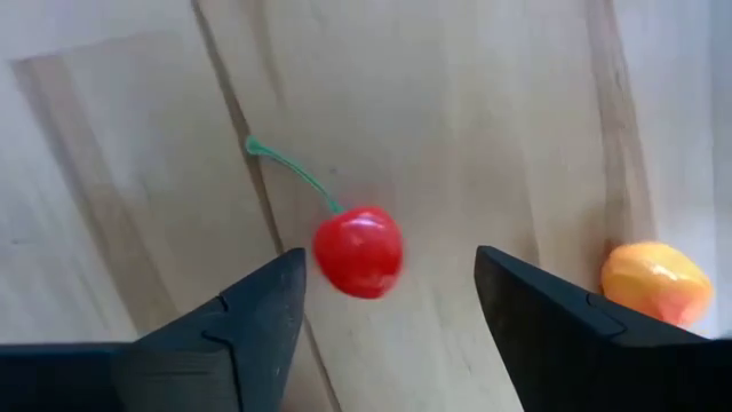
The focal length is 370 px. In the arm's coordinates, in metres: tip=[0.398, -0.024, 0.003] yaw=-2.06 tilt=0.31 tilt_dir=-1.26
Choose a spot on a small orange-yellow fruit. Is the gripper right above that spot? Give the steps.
Small orange-yellow fruit: pixel (655, 280)
Where the gripper would land: (399, 268)
Gap right in the picture ≈ 0.090 m
Gap up in the picture ≈ -0.009 m
Picture right, in the arm's axes = (cos(yaw), sin(yaw)) = (cos(-2.06), sin(-2.06)) = (-0.470, -0.883)
Picture up, in the arm's axes = (-sin(yaw), cos(yaw)) = (0.883, -0.470)
Move = gap right × picture right + gap up × picture up = 0.090 × (-0.470, -0.883) + (-0.009) × (0.883, -0.470) = (-0.050, -0.075) m
New position = tip + move = (0.398, -0.024) + (-0.050, -0.075) = (0.348, -0.099) m
Length of the move = √((-0.050)² + (-0.075)²) = 0.090 m
Lined up (within 0.02 m)? 0.090 ≥ 0.02, so no
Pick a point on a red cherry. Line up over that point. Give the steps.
Red cherry: pixel (357, 252)
Where the gripper would land: (399, 268)
Gap right in the picture ≈ -0.014 m
Gap up in the picture ≈ 0.006 m
Picture right, in the arm's axes = (cos(yaw), sin(yaw)) = (cos(-2.06), sin(-2.06)) = (-0.470, -0.883)
Picture up, in the arm's axes = (-sin(yaw), cos(yaw)) = (0.883, -0.470)
Move = gap right × picture right + gap up × picture up = -0.014 × (-0.470, -0.883) + 0.006 × (0.883, -0.470) = (0.012, 0.010) m
New position = tip + move = (0.398, -0.024) + (0.012, 0.010) = (0.410, -0.014) m
Length of the move = √(0.012² + 0.010²) = 0.016 m
Lined up before moving (within 0.02 m)? 0.016 < 0.02, so yes
